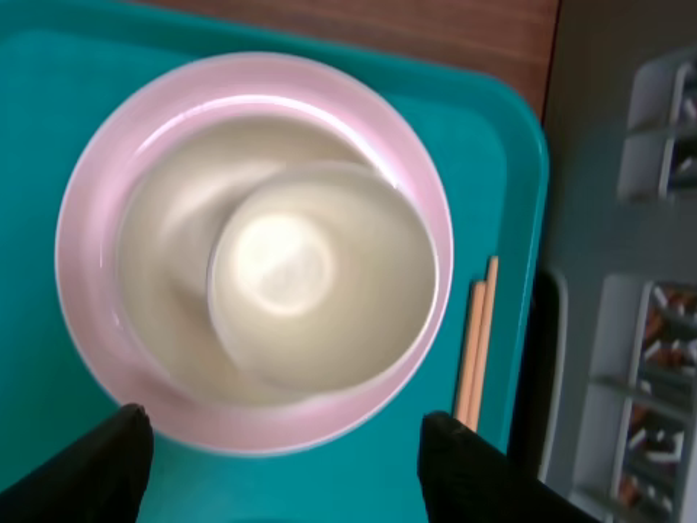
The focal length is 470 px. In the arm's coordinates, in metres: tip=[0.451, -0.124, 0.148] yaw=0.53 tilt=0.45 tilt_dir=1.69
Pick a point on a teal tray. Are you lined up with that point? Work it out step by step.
Teal tray: pixel (32, 64)
Going straight down, the gripper lands at: (233, 319)
Offset right in the picture ≈ -0.092 m
Offset up in the picture ≈ 0.119 m
Picture right, in the arm's axes = (cos(yaw), sin(yaw)) = (cos(0.53), sin(0.53)) = (0.863, 0.506)
Picture up, in the arm's axes = (-sin(yaw), cos(yaw)) = (-0.506, 0.863)
Move = offset right × picture right + offset up × picture up = -0.092 × (0.863, 0.506) + 0.119 × (-0.506, 0.863) = (-0.140, 0.056) m
New position = tip + move = (0.451, -0.124) + (-0.140, 0.056) = (0.311, -0.068) m
Distance to move = √((-0.140)² + 0.056²) = 0.151 m
Lined up (within 0.02 m)? 0.151 ≥ 0.02, so no
